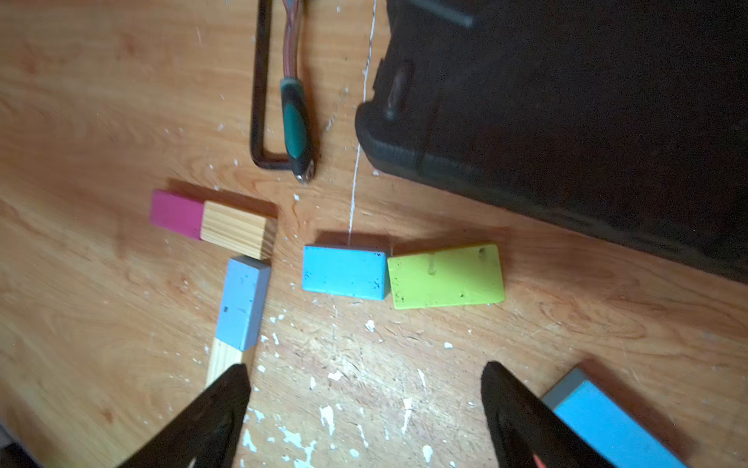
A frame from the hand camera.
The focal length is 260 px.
<question>Give me the side offset to the blue block at (x=344, y=272), measured from the fingertips. Report lengths in millimeters. Count right as positive.</question>
<answer>-16</answer>
<question>Please estimate the fingertips' distance from the wood block at (x=242, y=231). Report lengths in millimeters.</question>
<answer>146</answer>
<question>Would you say the small lime-green wooden block at (x=456, y=277) is left or right of the gripper?</question>
<answer>right</answer>
<question>Along the line the hand is pointing, how far ahead of the fingertips does the small lime-green wooden block at (x=456, y=277) lie? Report lengths in millimeters.</question>
<answer>58</answer>
<question>Does the TCP fall short of the blue block at (x=344, y=272) after 40 millimeters along its heading?</question>
<answer>Yes.</answer>
